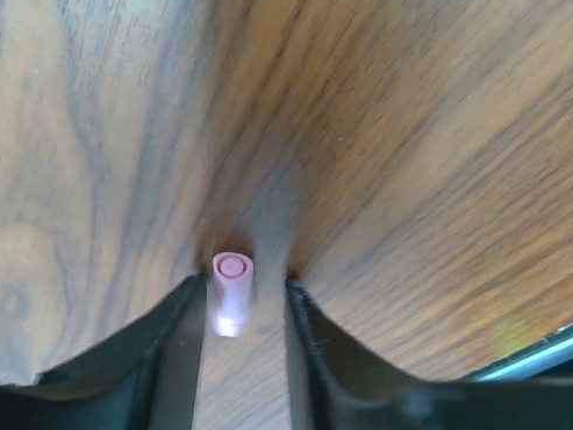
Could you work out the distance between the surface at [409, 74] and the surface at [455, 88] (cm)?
1.0 cm
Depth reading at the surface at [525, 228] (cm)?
12.4 cm
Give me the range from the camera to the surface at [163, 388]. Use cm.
7.9 cm
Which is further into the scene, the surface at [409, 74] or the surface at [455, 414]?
the surface at [409, 74]
